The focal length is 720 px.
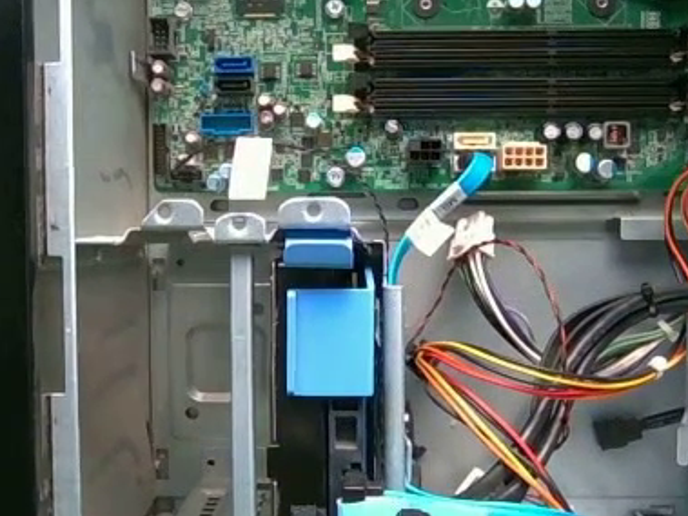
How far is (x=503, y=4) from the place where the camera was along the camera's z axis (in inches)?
12.15

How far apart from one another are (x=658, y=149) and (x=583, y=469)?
0.147m

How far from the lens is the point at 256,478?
180 millimetres

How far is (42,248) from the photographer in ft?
0.530

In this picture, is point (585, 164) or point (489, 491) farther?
point (585, 164)

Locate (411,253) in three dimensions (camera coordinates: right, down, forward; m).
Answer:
(0.030, -0.002, 0.325)

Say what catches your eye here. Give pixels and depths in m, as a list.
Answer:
- disk [333, 337]: 0.173 m
- drive cage [198, 366]: 0.328 m

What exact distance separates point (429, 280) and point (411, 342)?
0.096 ft

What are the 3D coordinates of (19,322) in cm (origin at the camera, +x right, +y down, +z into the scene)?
(-7.2, 1.4, 15.7)

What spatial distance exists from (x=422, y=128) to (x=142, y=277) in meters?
0.137

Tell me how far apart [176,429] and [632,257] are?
8.70 inches

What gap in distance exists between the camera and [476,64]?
0.999 feet

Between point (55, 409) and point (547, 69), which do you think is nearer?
point (55, 409)

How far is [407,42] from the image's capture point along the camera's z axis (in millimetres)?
304

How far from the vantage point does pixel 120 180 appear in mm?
278

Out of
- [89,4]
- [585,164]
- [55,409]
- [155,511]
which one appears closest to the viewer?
[55,409]

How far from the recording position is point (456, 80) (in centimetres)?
30.5

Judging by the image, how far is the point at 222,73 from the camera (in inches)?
11.98
